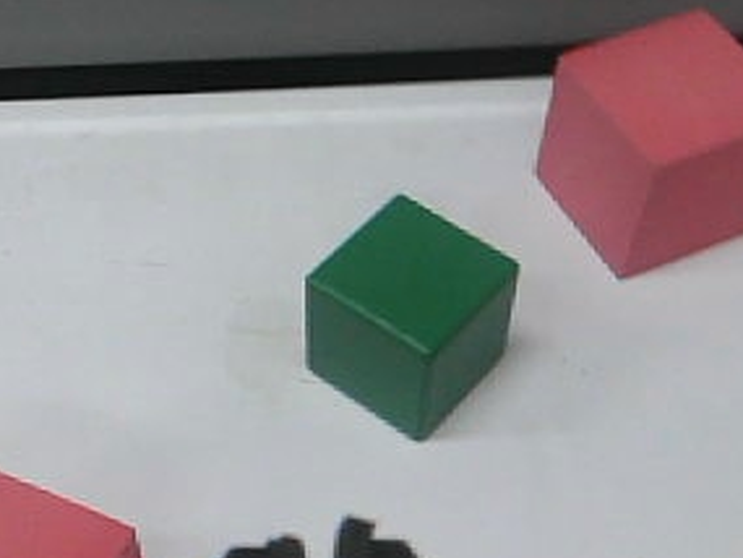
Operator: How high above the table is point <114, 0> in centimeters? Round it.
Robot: Around 5cm
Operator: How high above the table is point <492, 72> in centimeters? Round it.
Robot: Around 0cm
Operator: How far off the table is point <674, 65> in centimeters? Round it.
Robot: Around 6cm
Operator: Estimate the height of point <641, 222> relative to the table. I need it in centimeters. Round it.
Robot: Around 3cm
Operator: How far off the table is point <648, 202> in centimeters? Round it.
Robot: Around 4cm
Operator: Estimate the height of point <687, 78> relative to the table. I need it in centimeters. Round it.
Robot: Around 6cm
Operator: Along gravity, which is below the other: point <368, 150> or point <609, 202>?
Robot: Point <368, 150>
